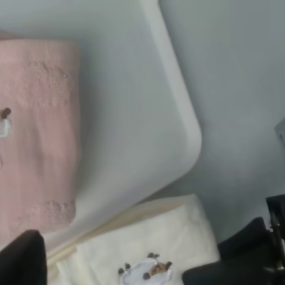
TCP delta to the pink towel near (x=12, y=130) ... left: 8 cm, up: 0 cm, forward: 10 cm
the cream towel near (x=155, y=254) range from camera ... 30 cm
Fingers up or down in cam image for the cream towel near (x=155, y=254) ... down
